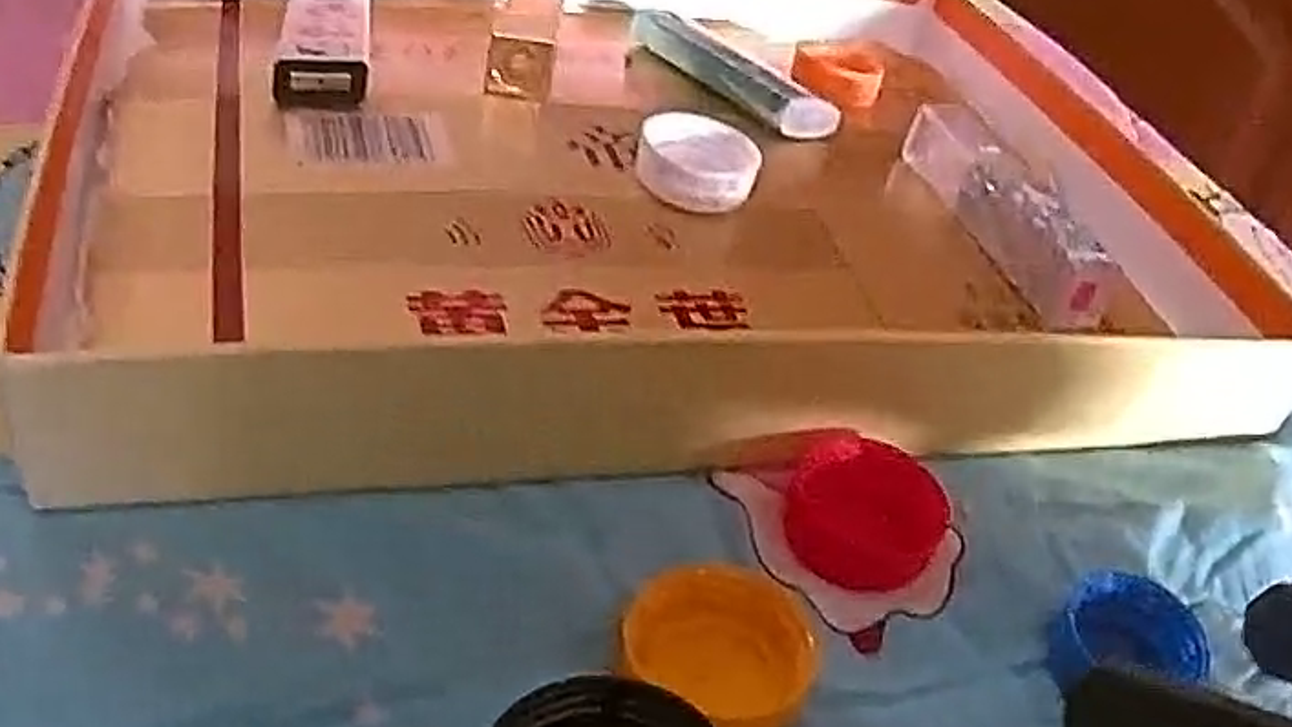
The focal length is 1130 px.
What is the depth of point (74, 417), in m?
0.162
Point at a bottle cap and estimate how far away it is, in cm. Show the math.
Pixel: (870, 512)
Edge pixels: (788, 478), (936, 552)
Size in the image = √((936 - 788)² + (552 - 478)²) = 165 px
Actual size ≈ 3.1 cm
Depth = focal length · actual size / size in the image = 1130 · 3.1 / 165 = 21.2 cm
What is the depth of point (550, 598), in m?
0.185
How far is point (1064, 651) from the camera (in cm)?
18.8
